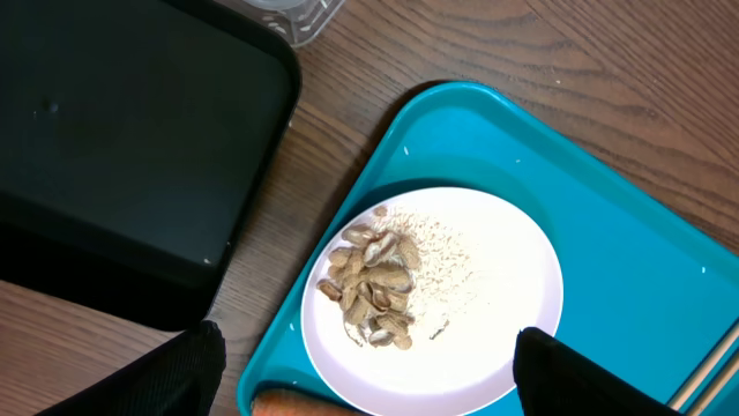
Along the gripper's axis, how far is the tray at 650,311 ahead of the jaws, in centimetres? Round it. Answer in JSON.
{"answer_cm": 17}
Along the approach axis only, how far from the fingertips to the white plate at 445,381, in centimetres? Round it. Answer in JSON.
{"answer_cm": 14}
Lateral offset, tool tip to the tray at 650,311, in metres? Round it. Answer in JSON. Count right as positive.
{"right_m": 0.23}
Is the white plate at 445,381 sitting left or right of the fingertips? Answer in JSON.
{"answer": "right"}
